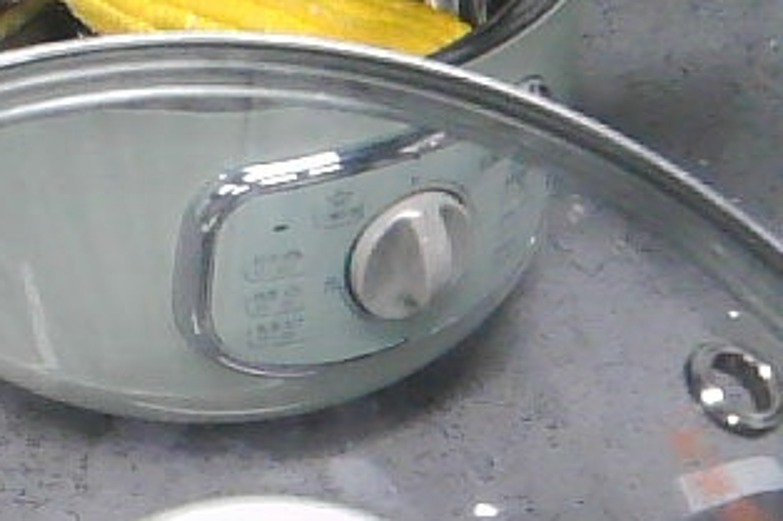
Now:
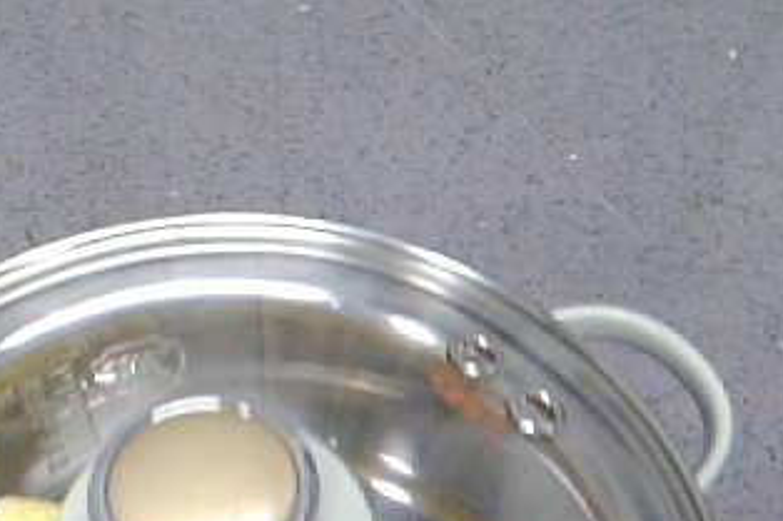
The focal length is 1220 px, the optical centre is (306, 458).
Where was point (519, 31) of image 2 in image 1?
out of view
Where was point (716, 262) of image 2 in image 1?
out of view
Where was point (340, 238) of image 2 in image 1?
out of view
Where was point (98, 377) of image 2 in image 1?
out of view
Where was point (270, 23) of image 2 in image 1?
out of view
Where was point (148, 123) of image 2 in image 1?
out of view
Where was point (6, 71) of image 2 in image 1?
out of view
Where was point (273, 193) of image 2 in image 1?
out of view
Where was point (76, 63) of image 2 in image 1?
out of view
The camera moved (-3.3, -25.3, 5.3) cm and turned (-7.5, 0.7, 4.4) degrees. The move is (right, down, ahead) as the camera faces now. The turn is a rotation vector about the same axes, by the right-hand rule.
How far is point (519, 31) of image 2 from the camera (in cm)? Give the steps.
In image 1: out of view, so can't triangulate
Estimated depth ≈ 60.6 cm
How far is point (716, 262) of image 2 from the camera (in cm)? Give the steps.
In image 1: out of view, so can't triangulate
Estimated depth ≈ 52.4 cm
